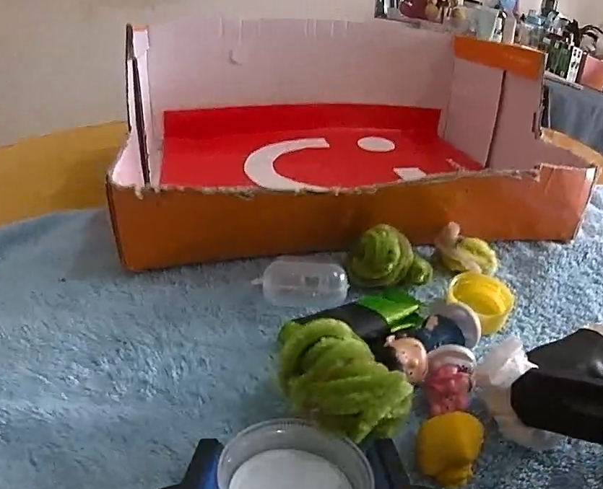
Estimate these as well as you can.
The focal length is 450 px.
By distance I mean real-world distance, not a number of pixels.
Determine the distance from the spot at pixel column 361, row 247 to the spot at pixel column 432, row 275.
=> Best guess: 4.6 centimetres.
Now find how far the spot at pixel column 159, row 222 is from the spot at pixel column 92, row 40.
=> The distance is about 121.9 centimetres.
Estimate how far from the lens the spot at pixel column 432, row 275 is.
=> The spot at pixel column 432, row 275 sits about 21.4 centimetres away.
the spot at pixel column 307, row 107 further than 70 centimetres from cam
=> No
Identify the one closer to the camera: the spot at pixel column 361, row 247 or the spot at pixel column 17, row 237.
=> The spot at pixel column 361, row 247, by the look of it.
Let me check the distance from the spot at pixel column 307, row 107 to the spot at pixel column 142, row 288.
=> Close to 25.3 centimetres.
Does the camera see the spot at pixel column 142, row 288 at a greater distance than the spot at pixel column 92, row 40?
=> No
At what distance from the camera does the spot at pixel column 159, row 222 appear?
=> I'd say 19.0 centimetres.
